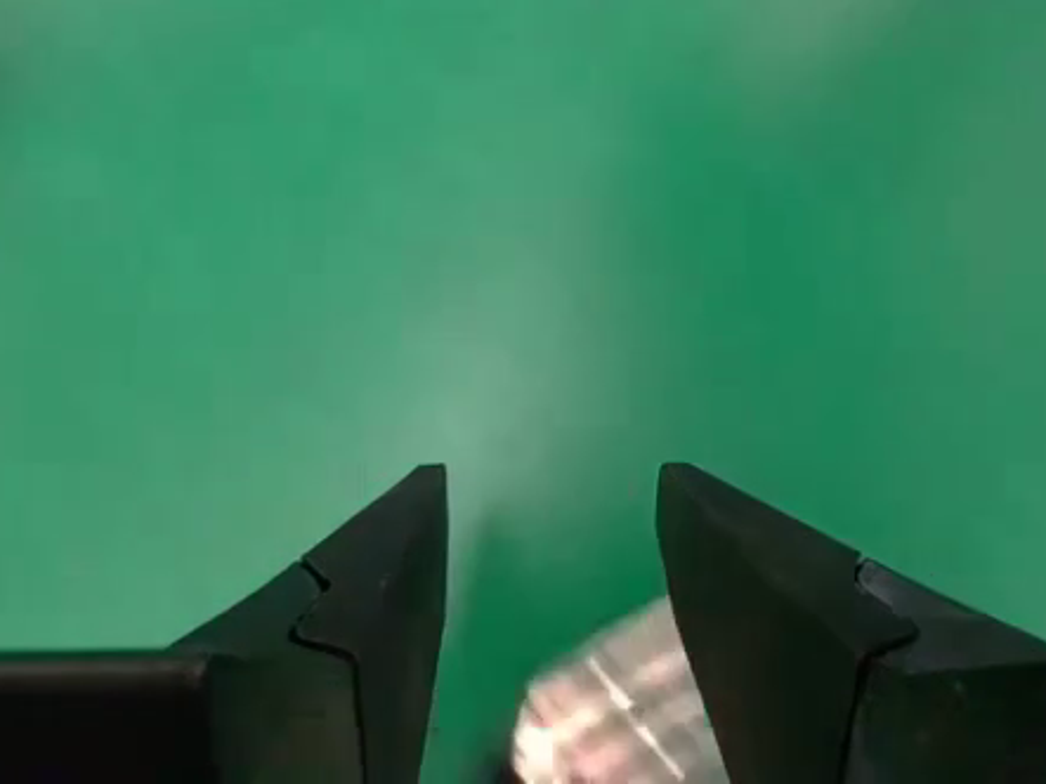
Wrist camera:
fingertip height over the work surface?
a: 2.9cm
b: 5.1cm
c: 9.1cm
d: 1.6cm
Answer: a
